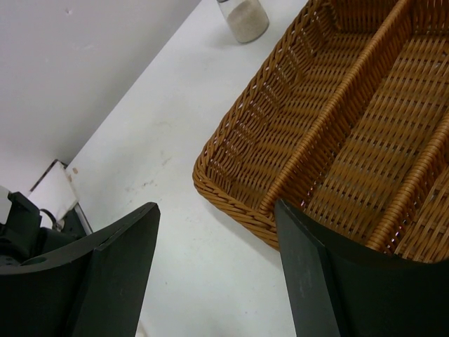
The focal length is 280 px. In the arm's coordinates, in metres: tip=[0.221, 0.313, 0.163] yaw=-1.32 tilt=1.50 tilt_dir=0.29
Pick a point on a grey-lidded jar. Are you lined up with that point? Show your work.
Grey-lidded jar: pixel (245, 15)
Spot straight below the gripper: (302, 269)
Offset right in the image ≈ -0.005 m
Offset up in the image ≈ 0.368 m
Image right, in the arm's axes = (cos(yaw), sin(yaw)) = (cos(-1.32), sin(-1.32)) = (0.248, -0.969)
Image up, in the arm's axes = (-sin(yaw), cos(yaw)) = (0.969, 0.248)
Move = offset right · image right + offset up · image up = -0.005 · (0.248, -0.969) + 0.368 · (0.969, 0.248) = (0.355, 0.096) m
New position = tip + move = (0.221, 0.313) + (0.355, 0.096) = (0.576, 0.409) m
Distance to move = √(0.355² + 0.096²) = 0.368 m
Lined up (within 0.02 m)? 0.368 ≥ 0.02, so no
